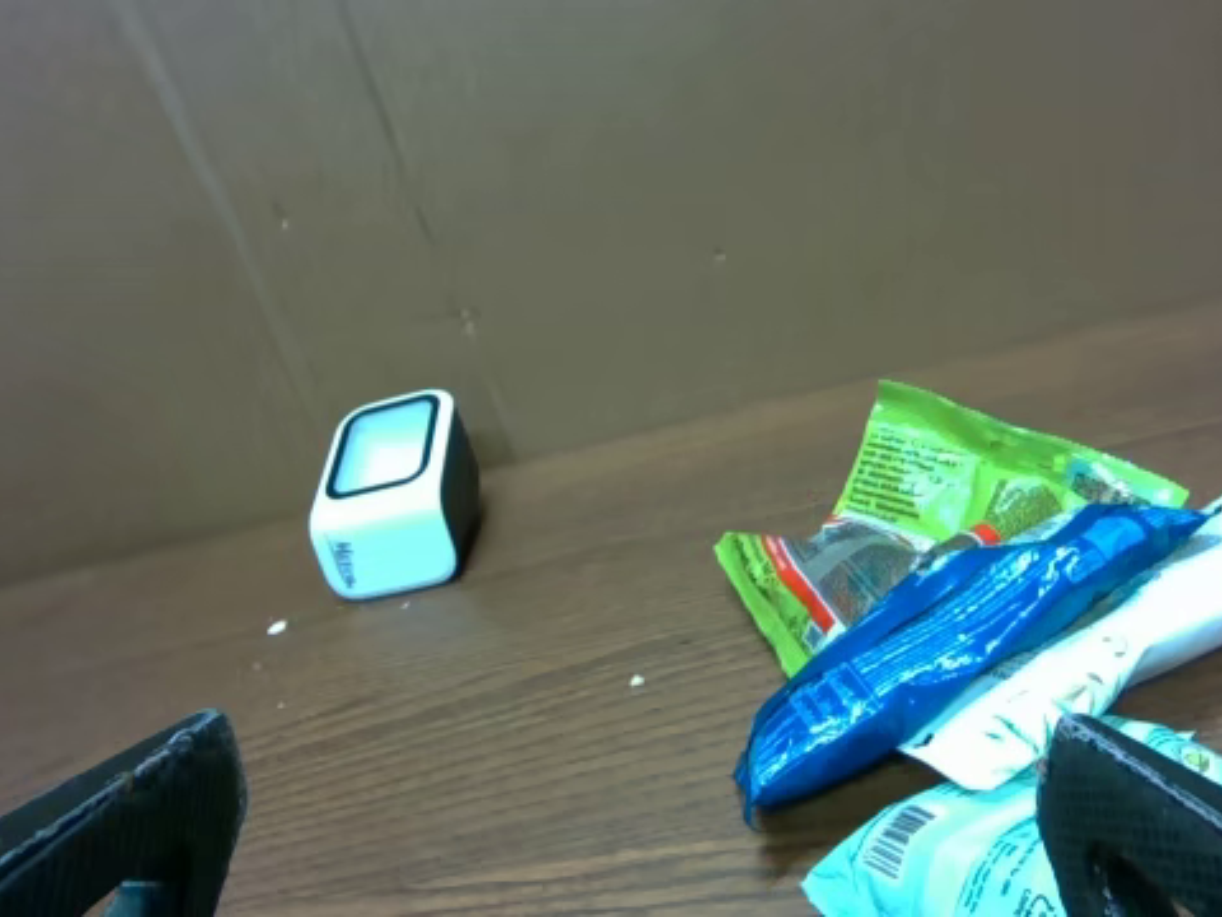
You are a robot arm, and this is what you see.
From the point of view of a person staring straight into this camera, is the blue packet at 981,610 toward their left or right?
Answer: left
Is the blue packet at 981,610 closer to the image's left edge than to its right edge?
Answer: no
Sweeping sideways from the photo's centre, which direction gets you to the edge without ever passing the bright green snack packet at 963,480, right or left?
Answer: left
